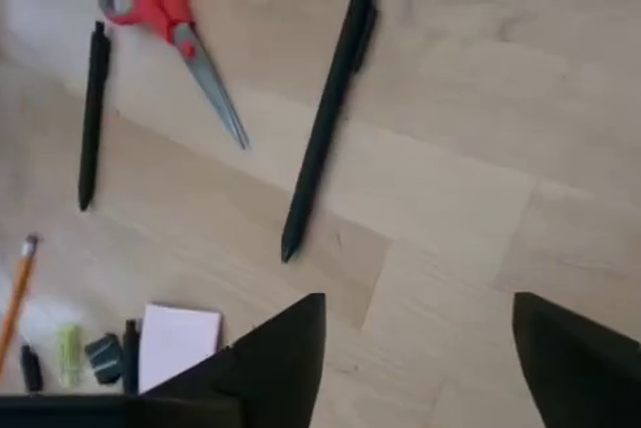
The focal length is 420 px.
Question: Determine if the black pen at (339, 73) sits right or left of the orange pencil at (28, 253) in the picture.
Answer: right

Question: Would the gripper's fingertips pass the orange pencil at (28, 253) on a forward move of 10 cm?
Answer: No.

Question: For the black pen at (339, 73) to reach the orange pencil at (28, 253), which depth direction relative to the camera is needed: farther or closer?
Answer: farther

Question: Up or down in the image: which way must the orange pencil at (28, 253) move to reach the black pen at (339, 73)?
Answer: up

